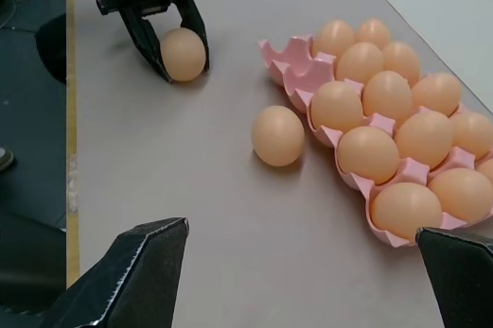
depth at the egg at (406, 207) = 8.8 inches.
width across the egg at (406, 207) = 1.6 inches.
